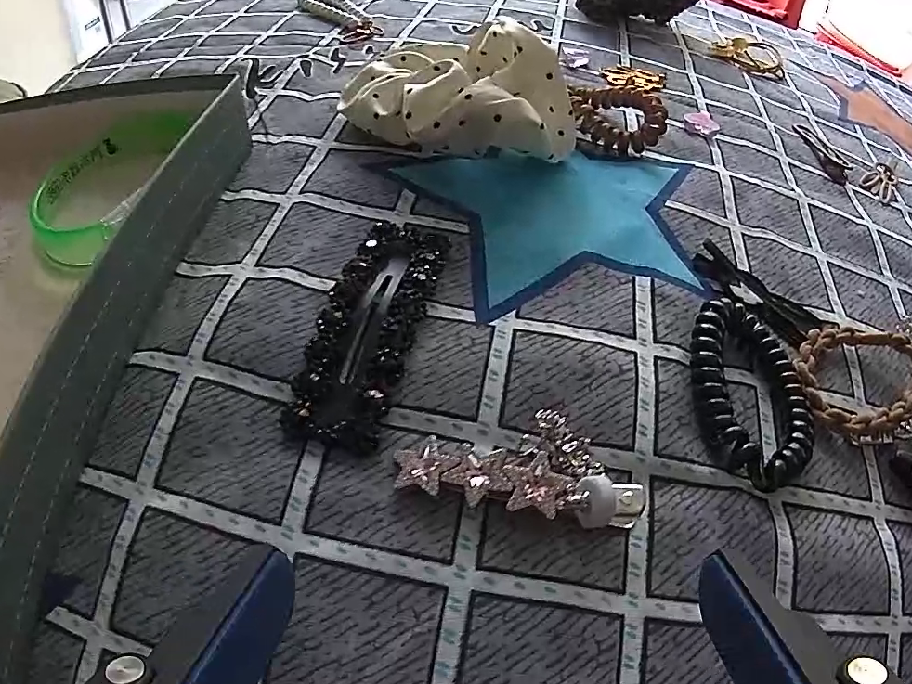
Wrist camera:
In pixel coordinates, is x of the black beaded snap clip minus x of the blue star negative or positive?

negative

Pick the item nearer the photo's left edge: the black beaded snap clip or the blue star?

the black beaded snap clip

After applying np.flipud to the image, which would appear higher, the blue star or the silver star barrette?

the silver star barrette

